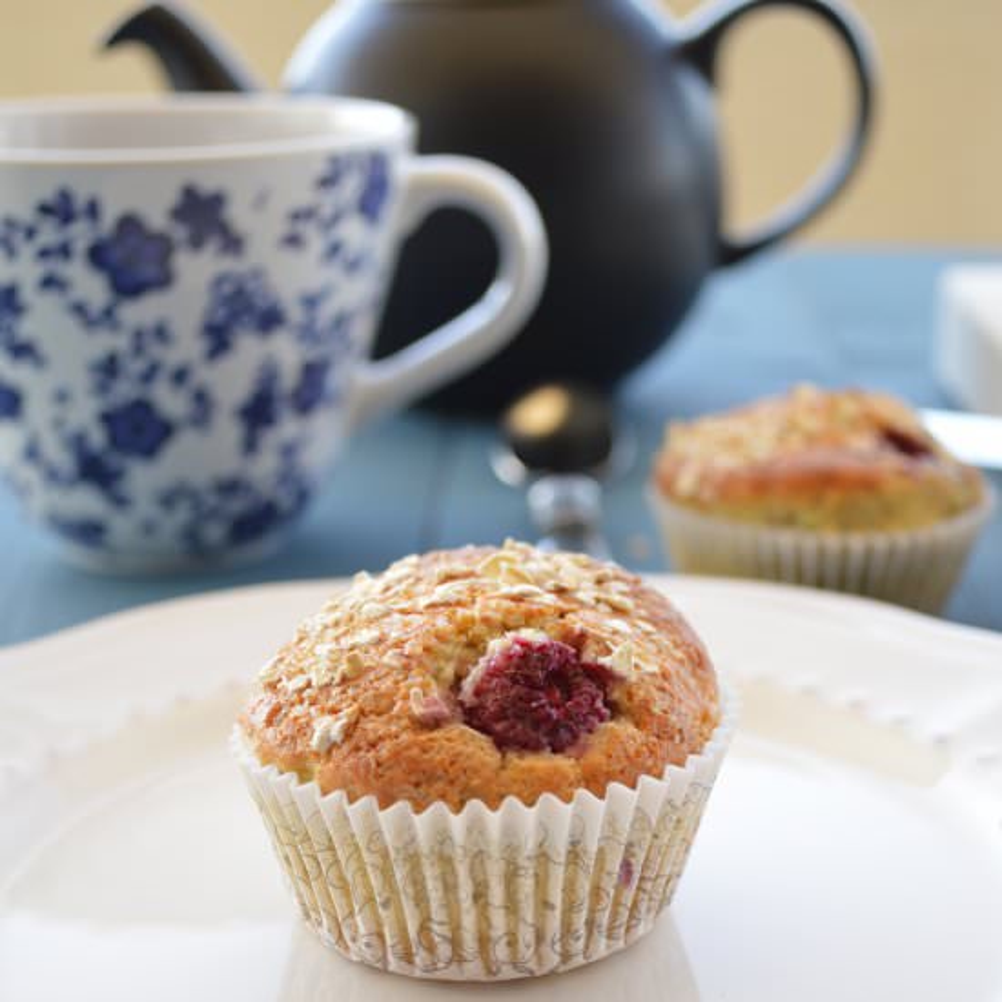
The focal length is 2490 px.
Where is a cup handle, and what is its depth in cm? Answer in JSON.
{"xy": [487, 308], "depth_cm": 52.6}
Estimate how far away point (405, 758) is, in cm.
34.2
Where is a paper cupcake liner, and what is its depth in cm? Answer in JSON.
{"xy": [485, 868], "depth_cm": 34.5}
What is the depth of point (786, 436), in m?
0.49
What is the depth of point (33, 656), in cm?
42.3
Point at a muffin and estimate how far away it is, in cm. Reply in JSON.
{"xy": [485, 762], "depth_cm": 34.1}
